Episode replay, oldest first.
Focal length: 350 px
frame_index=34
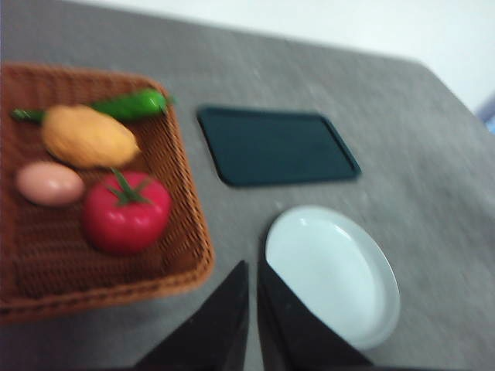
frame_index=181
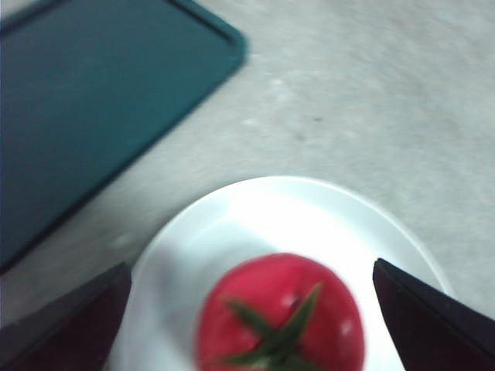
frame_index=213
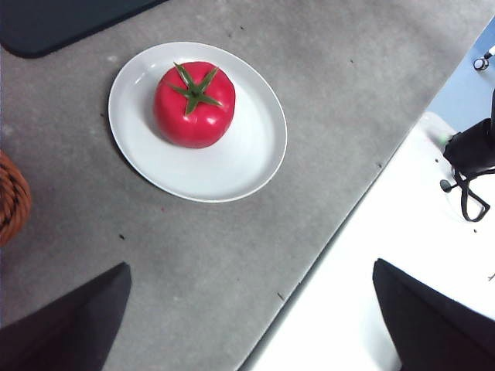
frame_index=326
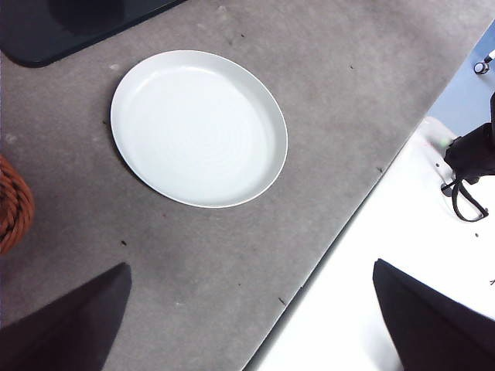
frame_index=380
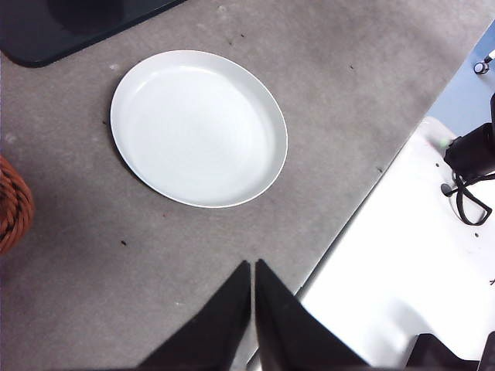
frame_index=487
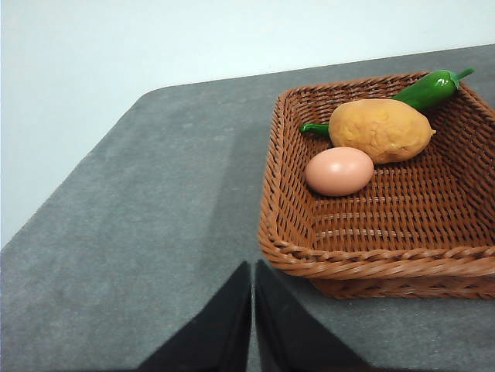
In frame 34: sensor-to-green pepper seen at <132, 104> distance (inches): 16.4
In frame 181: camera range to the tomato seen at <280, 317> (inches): 5.9
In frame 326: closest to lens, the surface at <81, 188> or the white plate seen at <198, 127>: surface at <81, 188>
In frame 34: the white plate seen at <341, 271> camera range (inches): 18.3
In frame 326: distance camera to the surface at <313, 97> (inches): 18.4
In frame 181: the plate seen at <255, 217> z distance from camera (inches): 9.0
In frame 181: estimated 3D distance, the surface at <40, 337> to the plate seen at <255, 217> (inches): 6.3
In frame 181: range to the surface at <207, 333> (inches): 6.1
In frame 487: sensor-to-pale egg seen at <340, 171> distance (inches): 11.7
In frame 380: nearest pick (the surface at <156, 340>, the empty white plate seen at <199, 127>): surface at <156, 340>
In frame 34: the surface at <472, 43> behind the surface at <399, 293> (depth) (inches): 24.9
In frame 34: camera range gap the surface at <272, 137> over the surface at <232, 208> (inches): 4.9
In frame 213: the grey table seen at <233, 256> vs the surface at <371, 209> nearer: grey table seen at <233, 256>
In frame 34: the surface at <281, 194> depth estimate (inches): 20.2
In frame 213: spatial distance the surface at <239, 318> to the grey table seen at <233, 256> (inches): 2.3
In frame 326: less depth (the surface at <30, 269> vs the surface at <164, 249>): surface at <30, 269>
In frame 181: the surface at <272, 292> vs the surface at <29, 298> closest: surface at <272, 292>
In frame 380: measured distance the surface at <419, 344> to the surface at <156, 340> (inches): 11.0
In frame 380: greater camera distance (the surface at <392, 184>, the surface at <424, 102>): surface at <424, 102>
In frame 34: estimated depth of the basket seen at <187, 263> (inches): 13.4
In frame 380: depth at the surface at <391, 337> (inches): 14.8
